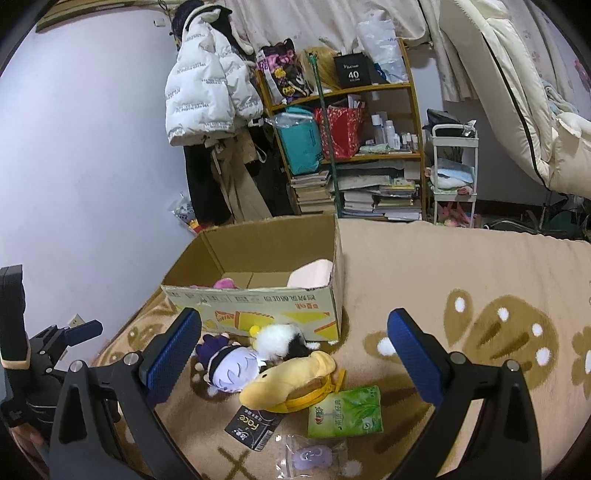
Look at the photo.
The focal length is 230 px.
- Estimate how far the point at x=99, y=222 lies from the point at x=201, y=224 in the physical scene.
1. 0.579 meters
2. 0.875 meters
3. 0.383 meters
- 1
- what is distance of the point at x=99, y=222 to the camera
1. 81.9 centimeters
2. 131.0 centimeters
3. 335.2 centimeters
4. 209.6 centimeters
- 1
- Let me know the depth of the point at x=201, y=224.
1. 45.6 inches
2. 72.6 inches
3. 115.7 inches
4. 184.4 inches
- 1
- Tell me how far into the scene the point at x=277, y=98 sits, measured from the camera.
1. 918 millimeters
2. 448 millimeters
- 1
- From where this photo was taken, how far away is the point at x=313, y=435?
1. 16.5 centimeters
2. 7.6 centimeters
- 1
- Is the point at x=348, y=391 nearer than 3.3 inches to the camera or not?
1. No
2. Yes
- 1
